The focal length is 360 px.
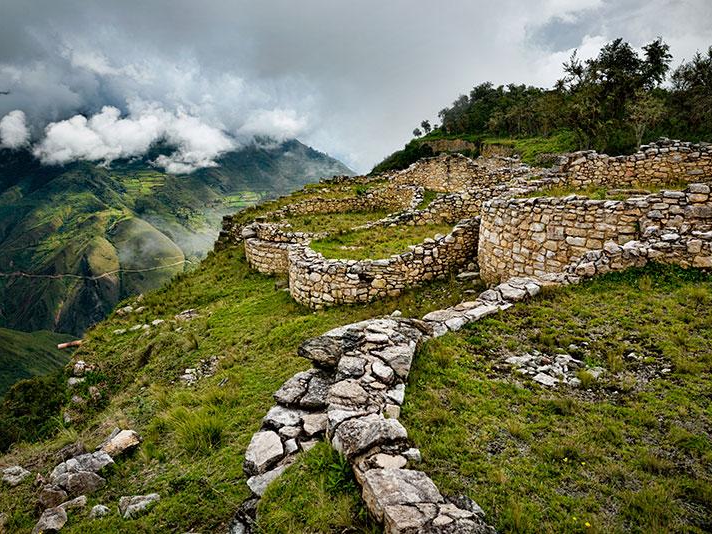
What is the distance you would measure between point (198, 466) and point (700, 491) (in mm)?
6727

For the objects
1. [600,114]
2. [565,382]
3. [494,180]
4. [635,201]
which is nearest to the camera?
[565,382]

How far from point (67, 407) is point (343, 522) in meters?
11.1

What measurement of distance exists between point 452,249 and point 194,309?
11440 mm

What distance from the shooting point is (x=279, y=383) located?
26.8ft

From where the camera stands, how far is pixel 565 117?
4428 centimetres

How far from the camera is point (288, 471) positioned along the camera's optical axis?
4757mm

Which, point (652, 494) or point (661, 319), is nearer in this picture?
point (652, 494)

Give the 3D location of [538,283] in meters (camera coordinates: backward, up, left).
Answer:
(-9.41, -0.43, -4.74)

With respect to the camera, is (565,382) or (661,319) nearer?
(565,382)

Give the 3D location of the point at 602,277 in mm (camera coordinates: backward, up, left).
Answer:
(-9233, -267, -6276)

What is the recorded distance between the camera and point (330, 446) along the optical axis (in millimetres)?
4839

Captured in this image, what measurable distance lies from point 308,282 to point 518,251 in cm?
718

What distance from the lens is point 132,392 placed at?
1035cm

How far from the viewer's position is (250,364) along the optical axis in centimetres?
962

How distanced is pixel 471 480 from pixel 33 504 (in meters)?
7.59

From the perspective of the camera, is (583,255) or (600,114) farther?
(600,114)

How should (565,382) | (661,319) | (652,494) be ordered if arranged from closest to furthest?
(652,494) < (565,382) < (661,319)

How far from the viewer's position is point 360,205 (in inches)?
1025

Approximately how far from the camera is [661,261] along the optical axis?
29.6 feet

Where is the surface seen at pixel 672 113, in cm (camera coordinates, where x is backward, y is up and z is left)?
(-4552, 1924, -3963)

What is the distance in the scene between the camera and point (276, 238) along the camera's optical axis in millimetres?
18411

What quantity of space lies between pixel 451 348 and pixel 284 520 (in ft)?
14.2
